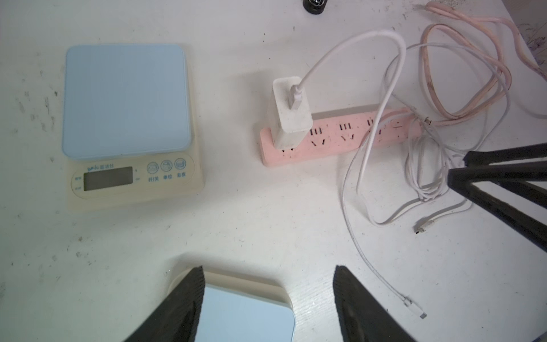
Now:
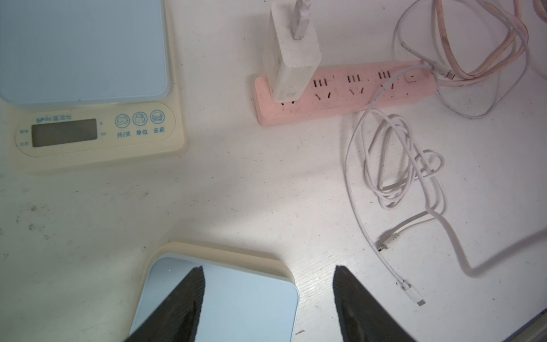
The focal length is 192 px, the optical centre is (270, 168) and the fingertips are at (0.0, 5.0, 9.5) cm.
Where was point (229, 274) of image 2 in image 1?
[235, 298]
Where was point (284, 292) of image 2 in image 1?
[282, 316]
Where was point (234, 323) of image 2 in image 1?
out of view
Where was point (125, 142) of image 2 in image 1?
[154, 185]
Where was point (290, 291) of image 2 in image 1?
[288, 315]
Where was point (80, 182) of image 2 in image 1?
[116, 217]
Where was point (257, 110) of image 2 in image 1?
[262, 154]
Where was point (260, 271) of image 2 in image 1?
[261, 296]
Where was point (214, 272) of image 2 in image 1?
[222, 296]
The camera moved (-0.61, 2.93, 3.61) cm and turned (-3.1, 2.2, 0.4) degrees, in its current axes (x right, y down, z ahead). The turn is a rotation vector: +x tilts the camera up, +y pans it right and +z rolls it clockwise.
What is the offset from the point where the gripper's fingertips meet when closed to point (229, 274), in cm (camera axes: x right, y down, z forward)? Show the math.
In image 1: (235, 298)
Lens distortion: small, but non-square pixels can throw off triangulation
Depth ≈ 15.8 cm
Right of the camera ≈ -3.3 cm
Down from the camera ≈ 8.2 cm
From the fingertips = (right, down, depth) - fingertips = (-3.3, 8.2, 15.8) - (0.0, 5.0, 9.5) = (-3.3, 3.2, 6.3) cm
Between the fingers? no
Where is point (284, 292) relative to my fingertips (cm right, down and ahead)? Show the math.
In image 1: (282, 316)
Lens distortion: small
Without the rotation = (282, 316) rotated by (3.1, -2.2, -0.4) degrees = (275, 300)
Disparity in x = 275 - 284 = -9 px, too small to triangulate
Depth ≈ 16.4 cm
Right of the camera ≈ 1.2 cm
Down from the camera ≈ 9.9 cm
From the fingertips = (right, down, depth) - fingertips = (1.2, 9.9, 16.4) - (0.0, 5.0, 9.5) = (1.2, 4.9, 6.9) cm
Between the fingers? no
